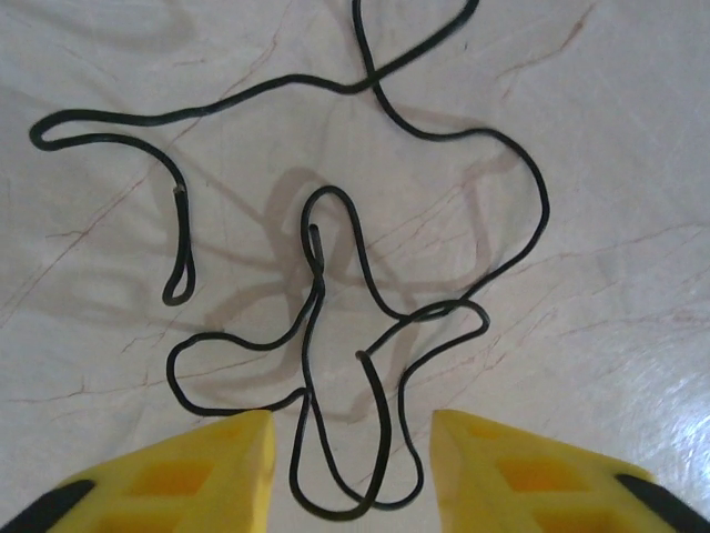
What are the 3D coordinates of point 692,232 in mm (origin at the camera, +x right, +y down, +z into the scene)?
(100, -10, 125)

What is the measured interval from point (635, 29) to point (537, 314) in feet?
0.25

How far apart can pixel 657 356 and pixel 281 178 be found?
4.96 inches

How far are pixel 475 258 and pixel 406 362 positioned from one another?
3.4cm

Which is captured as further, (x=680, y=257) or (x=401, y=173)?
(x=680, y=257)

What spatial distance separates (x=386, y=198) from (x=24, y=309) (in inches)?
3.47

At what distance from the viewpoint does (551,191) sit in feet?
0.38

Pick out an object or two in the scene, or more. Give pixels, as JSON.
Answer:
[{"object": "loose black cable", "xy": [318, 272]}]

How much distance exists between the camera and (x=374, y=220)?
108 mm

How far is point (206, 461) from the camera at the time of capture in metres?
0.07

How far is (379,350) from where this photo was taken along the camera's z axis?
117 millimetres

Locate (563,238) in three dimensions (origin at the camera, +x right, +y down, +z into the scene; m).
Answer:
(0.058, -0.008, 0.118)

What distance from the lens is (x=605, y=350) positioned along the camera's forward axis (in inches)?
5.11

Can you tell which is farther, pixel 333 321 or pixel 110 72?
pixel 333 321

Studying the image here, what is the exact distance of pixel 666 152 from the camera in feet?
0.38

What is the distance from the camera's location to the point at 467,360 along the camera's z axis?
122 mm

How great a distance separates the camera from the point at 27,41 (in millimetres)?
87
